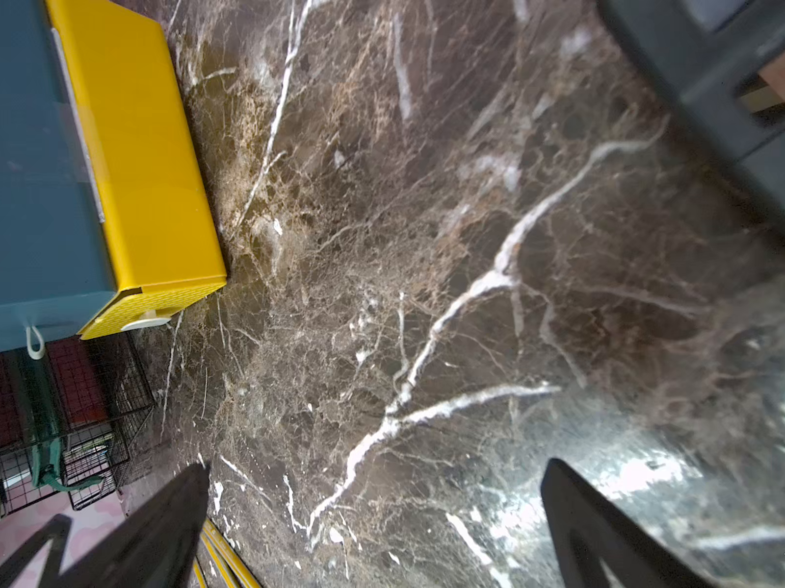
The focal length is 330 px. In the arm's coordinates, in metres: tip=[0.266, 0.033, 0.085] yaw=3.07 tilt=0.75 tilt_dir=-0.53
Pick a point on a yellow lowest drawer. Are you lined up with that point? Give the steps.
Yellow lowest drawer: at (161, 235)
Where the gripper would land if it went straight down: (476, 391)
Offset right in the picture ~ -0.219 m
Offset up in the picture ~ 0.066 m
Picture right, in the arm's axes = (cos(yaw), sin(yaw)) = (cos(3.07), sin(3.07)) = (-0.997, 0.072)
Picture up, in the arm's axes = (-sin(yaw), cos(yaw)) = (-0.072, -0.997)
Move = offset right * picture right + offset up * picture up = -0.219 * (-0.997, 0.072) + 0.066 * (-0.072, -0.997) = (0.214, -0.082) m
Goal = tip + move = (0.266, 0.033) + (0.214, -0.082) = (0.480, -0.049) m
Length of the move = sqrt(0.214**2 + (-0.082)**2) = 0.229 m
Lined up (within 0.02 m)? 0.229 >= 0.02, so no
